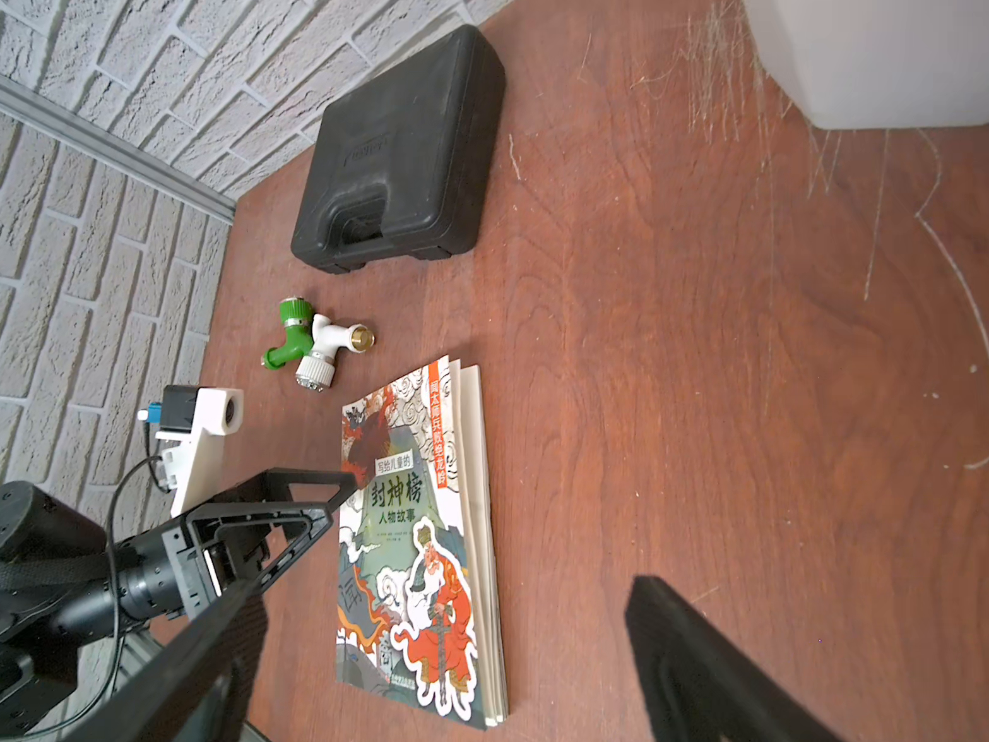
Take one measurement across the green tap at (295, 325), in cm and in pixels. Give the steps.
Real size ~ 8.5 cm
Opposite edges: (283, 366), (304, 300)
Size in the image = sqrt((304 - 283)**2 + (366 - 300)**2) = 69 px
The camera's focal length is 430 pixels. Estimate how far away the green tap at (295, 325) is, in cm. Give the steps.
Depth = focal length * real size / size in the image = 430 * 8.5 / 69 = 53.0 cm
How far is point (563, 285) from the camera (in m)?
0.325
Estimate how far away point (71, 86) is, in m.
0.633
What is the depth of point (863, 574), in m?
0.196
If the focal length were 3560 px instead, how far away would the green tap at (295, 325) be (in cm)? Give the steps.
Depth = focal length * real size / size in the image = 3560 * 8.5 / 69 = 438.6 cm
